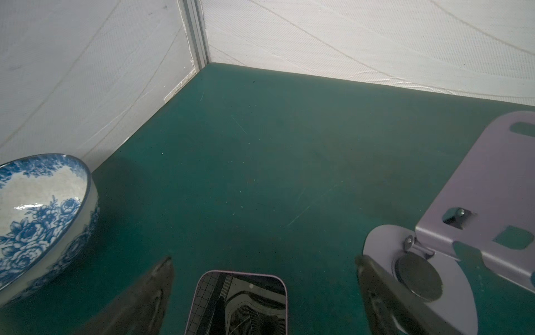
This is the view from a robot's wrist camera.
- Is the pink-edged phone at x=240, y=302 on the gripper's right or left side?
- left
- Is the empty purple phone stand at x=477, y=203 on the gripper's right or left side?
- right
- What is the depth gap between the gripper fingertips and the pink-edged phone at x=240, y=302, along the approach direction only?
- 21 mm
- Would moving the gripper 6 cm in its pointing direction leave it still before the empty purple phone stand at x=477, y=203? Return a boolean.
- false
